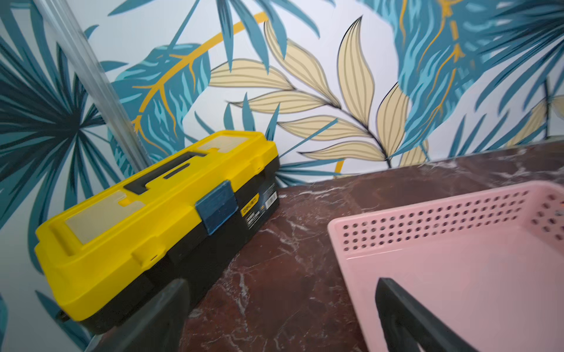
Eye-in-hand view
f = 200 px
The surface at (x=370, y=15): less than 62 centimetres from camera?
Yes.
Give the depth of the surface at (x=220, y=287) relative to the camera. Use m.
0.342 metres.
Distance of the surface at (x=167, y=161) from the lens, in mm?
374 millimetres.
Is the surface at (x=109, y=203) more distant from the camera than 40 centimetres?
No.
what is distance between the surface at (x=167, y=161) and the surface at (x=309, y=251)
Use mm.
313 millimetres.
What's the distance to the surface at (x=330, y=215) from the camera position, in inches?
17.2 inches.
